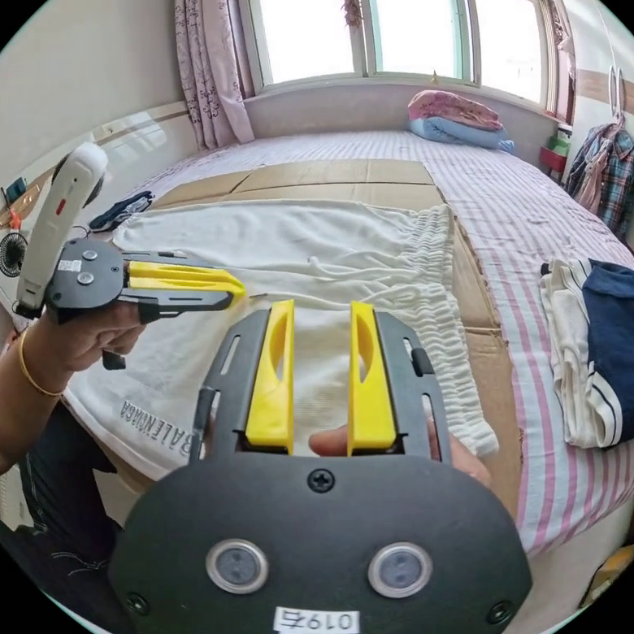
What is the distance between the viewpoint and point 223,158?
1.402 meters

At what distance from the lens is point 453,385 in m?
0.196

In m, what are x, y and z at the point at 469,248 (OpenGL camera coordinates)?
(0.284, 0.126, -0.361)

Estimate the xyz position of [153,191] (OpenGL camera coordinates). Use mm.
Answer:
(-1131, 849, -1197)

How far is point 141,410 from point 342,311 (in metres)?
0.301

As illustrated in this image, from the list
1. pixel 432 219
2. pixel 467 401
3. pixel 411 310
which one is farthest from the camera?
pixel 432 219

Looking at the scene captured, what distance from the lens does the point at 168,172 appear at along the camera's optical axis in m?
1.470

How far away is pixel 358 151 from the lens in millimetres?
1023

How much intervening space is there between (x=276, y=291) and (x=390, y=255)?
0.185m

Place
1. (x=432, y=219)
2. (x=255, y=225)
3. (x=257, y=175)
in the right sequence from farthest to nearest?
(x=257, y=175) → (x=255, y=225) → (x=432, y=219)

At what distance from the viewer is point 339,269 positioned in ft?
1.135

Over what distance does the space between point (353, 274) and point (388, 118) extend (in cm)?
217.1

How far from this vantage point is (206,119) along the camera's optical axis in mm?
1657

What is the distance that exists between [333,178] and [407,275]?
58.0cm

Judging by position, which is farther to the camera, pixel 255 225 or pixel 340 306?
pixel 255 225

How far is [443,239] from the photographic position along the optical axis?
32.5 centimetres

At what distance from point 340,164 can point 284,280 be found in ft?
2.406

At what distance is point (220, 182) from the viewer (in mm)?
916

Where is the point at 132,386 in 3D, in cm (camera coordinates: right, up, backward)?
(-27.5, -10.5, -27.0)

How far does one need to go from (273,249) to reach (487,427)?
429 millimetres

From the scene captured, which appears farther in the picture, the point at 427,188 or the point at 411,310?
the point at 427,188

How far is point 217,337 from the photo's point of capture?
11.96 inches

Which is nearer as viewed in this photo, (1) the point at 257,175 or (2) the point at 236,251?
(2) the point at 236,251
